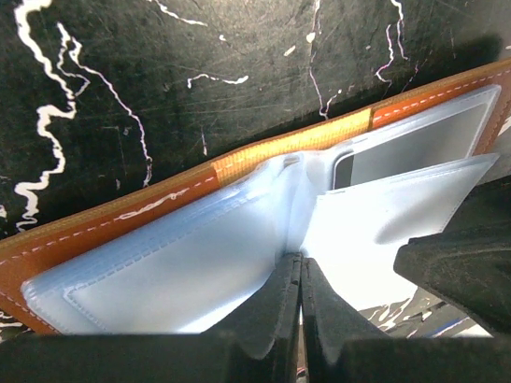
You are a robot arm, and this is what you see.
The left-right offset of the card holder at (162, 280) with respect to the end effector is 1.3 inches left.
